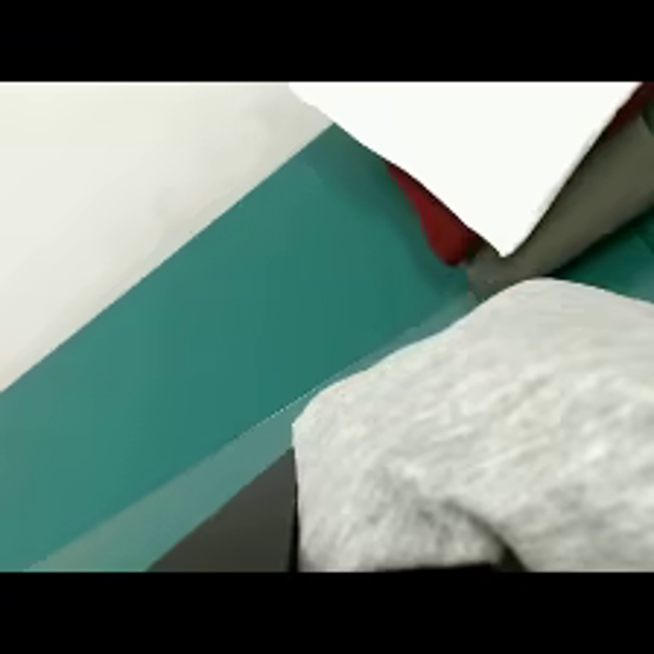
point-to-point distance pixel <217, 535>–pixel <284, 468> (m) = 0.04
pixel <287, 521> distance from pixel <240, 515> (m) = 0.01
depth at pixel <386, 547> (m) = 0.11
direct distance pixel <281, 538>–pixel <386, 547> (m) = 0.02
measured depth of pixel <240, 515> (m) = 0.12
more distant: pixel <284, 468> or pixel <217, 535> = pixel <284, 468>
pixel <281, 538> camera range (m) = 0.12
